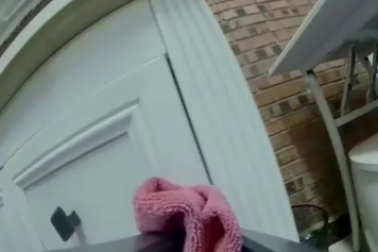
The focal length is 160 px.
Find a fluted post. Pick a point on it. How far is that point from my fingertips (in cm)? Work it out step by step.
Where the fingertips would meet: pixel (196, 224), depth: about 10.7 cm
Fluted post: pixel (216, 91), depth: about 11.6 cm
Forward = object depth - fingertip depth = 11.6 - 10.7 = 0.9 cm
Right of the fingertips: about 1.4 cm
Down from the fingertips: about -9.5 cm
Straight-line distance = sqrt(forward^2 + right^2 + down^2) = sqrt(0.9^2 + 1.4^2 + (-9.5)^2) = 9.6 cm
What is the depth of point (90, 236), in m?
0.129
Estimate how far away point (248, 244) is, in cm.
7.5
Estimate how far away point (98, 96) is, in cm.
12.2
